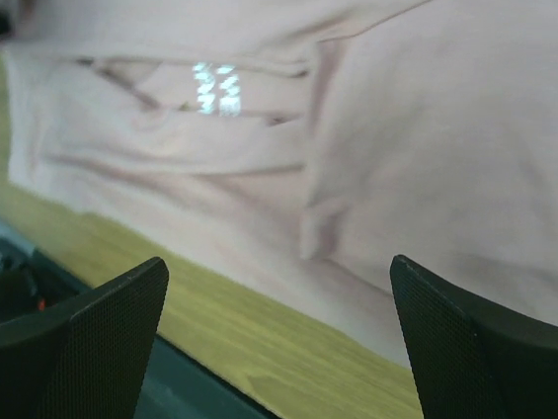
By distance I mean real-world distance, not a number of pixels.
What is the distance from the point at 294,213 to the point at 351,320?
6.8 centimetres

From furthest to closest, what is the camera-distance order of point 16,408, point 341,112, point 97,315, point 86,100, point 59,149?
point 59,149 → point 86,100 → point 341,112 → point 97,315 → point 16,408

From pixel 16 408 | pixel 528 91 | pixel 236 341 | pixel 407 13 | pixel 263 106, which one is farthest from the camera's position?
pixel 236 341

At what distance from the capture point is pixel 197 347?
0.996ft

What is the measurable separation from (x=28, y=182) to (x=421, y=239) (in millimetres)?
404

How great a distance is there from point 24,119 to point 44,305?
206mm

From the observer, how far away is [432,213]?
18.0cm

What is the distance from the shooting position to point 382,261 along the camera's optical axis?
19.9 centimetres

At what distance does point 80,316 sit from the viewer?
0.092 metres

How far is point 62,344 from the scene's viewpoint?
0.277ft

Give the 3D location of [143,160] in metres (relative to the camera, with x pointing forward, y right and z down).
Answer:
(0.298, -0.103, -0.037)

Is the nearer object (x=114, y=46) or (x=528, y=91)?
(x=528, y=91)

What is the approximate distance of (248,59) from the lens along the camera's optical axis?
22.3cm

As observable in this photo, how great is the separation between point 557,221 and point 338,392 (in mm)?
154

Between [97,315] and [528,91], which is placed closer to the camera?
[97,315]

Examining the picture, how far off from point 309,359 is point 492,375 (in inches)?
7.06

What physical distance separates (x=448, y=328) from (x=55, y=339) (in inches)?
3.55

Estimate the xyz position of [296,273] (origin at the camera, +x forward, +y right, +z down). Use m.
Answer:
(0.231, 0.011, 0.038)

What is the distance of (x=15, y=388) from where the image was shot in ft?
0.232

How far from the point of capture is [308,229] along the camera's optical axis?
0.726 ft

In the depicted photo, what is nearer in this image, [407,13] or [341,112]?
[407,13]

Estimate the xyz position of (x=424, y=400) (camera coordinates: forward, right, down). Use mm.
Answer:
(113, 44, 57)

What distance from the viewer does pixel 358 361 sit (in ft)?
0.720
